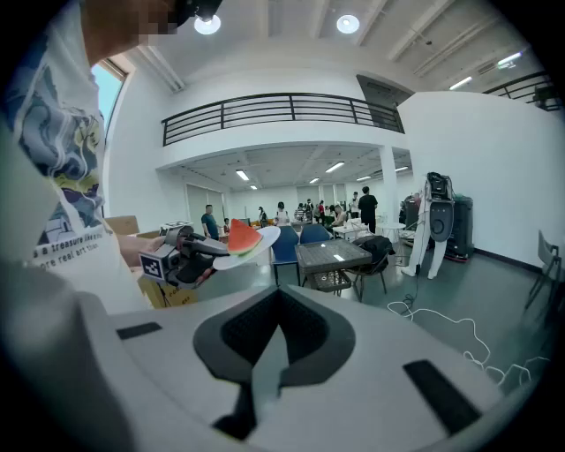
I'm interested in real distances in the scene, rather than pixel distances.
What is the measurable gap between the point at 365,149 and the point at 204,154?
4.33 metres

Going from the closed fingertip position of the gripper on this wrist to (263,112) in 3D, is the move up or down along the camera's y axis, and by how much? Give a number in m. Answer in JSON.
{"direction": "up", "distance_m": 2.421}

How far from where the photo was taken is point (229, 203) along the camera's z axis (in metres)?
5.94

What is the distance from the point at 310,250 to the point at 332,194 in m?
5.41

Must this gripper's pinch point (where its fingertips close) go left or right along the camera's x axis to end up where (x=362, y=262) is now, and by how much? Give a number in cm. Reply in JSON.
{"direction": "right", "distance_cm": 67.5}

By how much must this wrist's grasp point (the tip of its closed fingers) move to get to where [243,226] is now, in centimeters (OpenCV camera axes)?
(-7.1, -4.3, 15.9)

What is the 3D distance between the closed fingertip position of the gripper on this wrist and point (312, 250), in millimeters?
1335

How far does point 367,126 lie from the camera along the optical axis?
2.39m

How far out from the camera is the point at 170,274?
0.21 m

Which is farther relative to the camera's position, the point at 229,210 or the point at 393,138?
the point at 229,210

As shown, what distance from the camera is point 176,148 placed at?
224.1cm

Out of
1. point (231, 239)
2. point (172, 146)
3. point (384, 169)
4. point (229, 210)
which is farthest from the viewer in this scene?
point (229, 210)

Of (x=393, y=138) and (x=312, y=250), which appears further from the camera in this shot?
(x=393, y=138)

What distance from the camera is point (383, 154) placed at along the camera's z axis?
2596 millimetres

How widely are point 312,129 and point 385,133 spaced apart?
1.95 meters

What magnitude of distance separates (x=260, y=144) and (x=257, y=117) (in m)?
0.77

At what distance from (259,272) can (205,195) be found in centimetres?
391.5

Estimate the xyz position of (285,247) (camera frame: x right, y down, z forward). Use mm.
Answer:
(61, 399, 2011)

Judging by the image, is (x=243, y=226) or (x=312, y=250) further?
(x=312, y=250)

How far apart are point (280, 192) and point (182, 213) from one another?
13.445 feet

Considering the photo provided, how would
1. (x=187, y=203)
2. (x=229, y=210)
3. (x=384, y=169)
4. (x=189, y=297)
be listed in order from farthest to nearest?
(x=229, y=210) → (x=187, y=203) → (x=384, y=169) → (x=189, y=297)

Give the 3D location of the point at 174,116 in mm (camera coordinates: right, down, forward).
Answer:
(-2585, -2525, 2187)

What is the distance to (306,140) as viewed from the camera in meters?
2.38

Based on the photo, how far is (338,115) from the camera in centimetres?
249.2

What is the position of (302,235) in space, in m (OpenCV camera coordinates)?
(0.300, 0.199, 1.905)

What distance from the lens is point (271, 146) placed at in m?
2.51

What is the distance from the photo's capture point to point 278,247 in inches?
79.52
